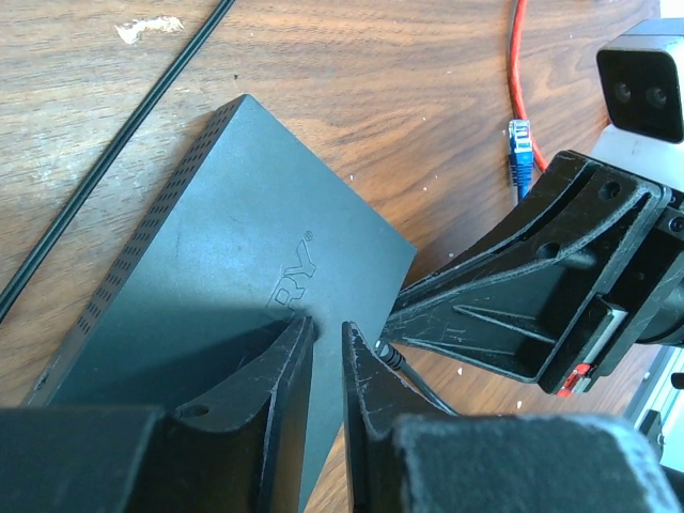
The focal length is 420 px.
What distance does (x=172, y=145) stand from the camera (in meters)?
0.143

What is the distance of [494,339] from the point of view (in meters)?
0.194

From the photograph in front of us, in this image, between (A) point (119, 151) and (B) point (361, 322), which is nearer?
(A) point (119, 151)

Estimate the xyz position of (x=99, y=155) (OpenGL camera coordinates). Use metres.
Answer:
(-0.078, 0.033, -0.129)

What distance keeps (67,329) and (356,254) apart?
0.327 feet

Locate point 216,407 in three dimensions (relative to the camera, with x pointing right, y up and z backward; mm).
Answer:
(-24, -27, -75)

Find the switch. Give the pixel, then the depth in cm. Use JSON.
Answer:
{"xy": [213, 247], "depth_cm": 12.8}

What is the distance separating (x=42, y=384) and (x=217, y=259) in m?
0.060

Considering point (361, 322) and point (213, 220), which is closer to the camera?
point (213, 220)

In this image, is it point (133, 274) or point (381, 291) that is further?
point (381, 291)

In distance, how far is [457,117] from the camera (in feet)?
0.795

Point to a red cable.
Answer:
(515,65)

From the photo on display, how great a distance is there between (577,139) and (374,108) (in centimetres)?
23.5

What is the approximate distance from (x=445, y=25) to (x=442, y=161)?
0.076m

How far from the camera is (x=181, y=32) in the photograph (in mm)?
143

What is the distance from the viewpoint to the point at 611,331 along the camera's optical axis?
0.174m

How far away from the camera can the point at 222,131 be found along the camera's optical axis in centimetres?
12.9

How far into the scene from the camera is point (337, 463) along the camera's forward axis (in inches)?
7.82

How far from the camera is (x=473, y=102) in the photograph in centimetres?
25.2
